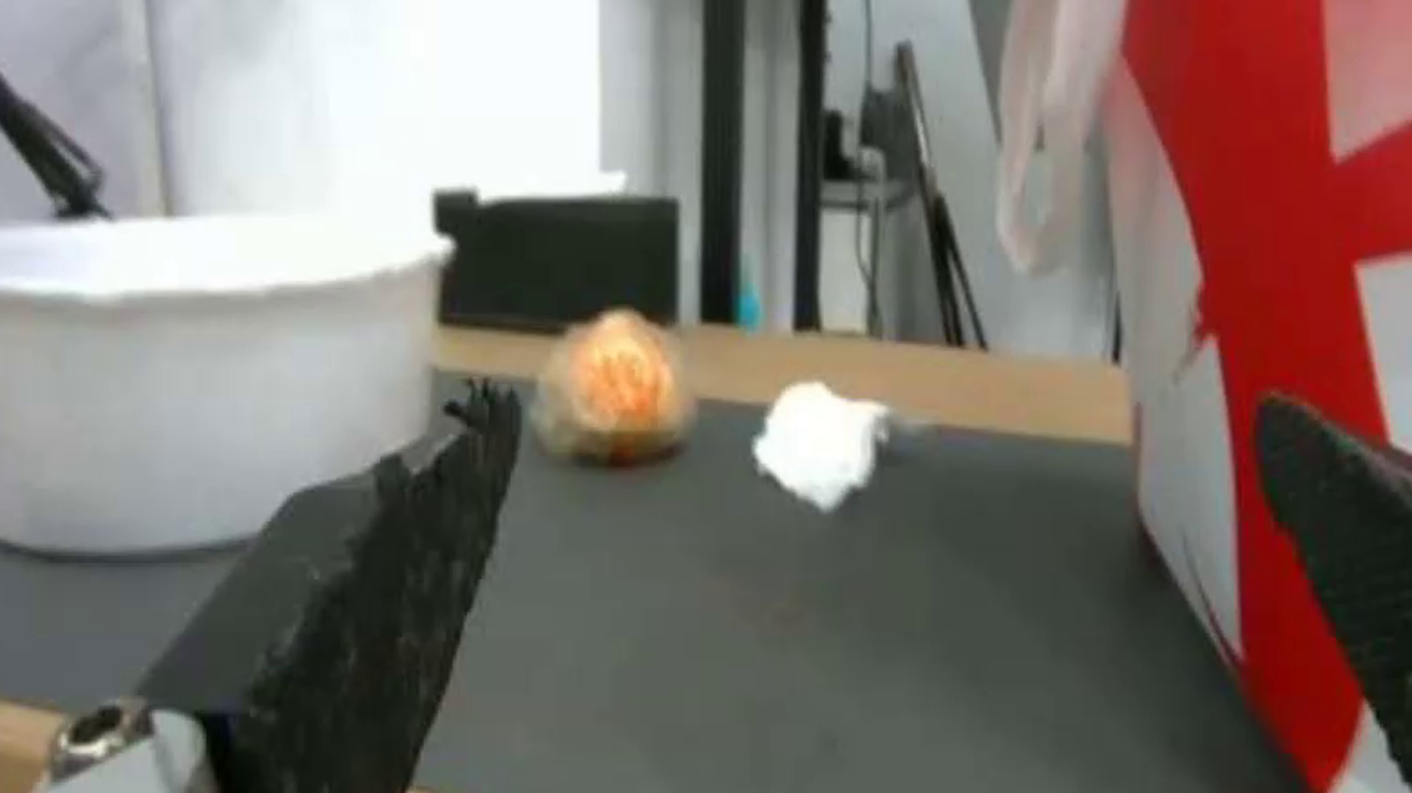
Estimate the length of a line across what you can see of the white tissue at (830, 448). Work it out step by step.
Real span ≈ 6.8 cm
Edges: (764, 427), (874, 463)
Span in the image = √((874 - 764)² + (463 - 427)²) = 116 px
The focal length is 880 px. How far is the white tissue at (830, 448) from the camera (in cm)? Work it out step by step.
Distance = focal length × real span / span in the image = 880 × 6.8 / 116 = 51.6 cm
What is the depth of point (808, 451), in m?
0.50
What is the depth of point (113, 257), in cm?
48.3
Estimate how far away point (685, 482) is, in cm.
48.4
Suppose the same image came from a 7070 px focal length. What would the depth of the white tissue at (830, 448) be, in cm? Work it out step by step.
Distance = focal length × real span / span in the image = 7070 × 6.8 / 116 = 414.4 cm
